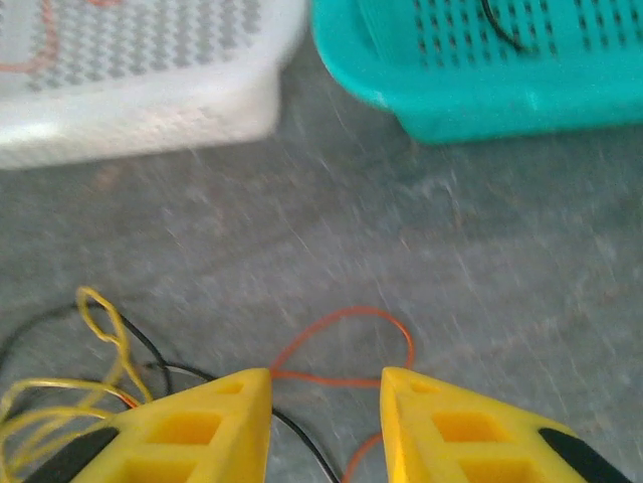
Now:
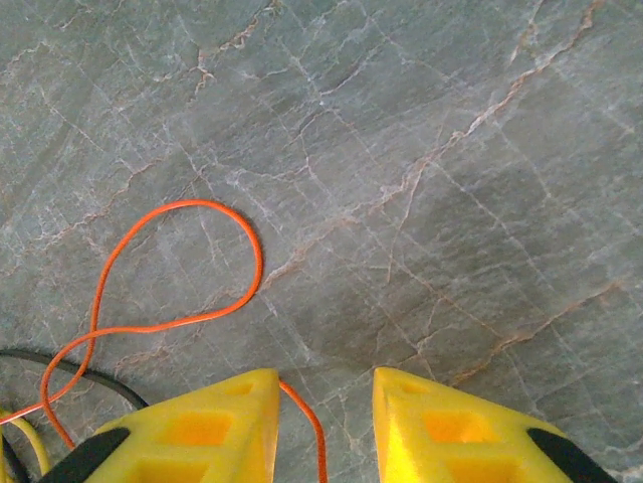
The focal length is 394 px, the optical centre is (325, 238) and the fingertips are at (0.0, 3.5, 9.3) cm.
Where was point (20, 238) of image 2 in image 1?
[219, 289]
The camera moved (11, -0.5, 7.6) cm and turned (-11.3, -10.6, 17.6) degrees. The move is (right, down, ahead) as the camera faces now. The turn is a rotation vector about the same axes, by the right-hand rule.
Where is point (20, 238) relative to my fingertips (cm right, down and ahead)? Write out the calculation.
Same point in image 1: (219, 289)
Lens distortion: small
Corrected for the turn = (219, 289) rotated by (11.3, 10.6, -17.6) degrees = (302, 229)
Disparity in x = 302 - 20 = 282 px
Pixels from centre = 302 - 325 = -23 px
Depth = (focal length * move right - pixels from centre * move ahead) / disparity = (394 * 11 - (-23) * 7.6) / 282 = (4334 - (-174.8)) / 282 = 4508.8 / 282 = 16.0 cm
Right of the camera ~ -12.6 cm
Down from the camera ~ 0.0 cm
Offset = (right, down, depth) - fingertips = (-12.6, 0.0, 16.0) - (0.0, 3.5, 9.3) = (-12.6, -3.5, 6.7) cm
Between the fingers? no
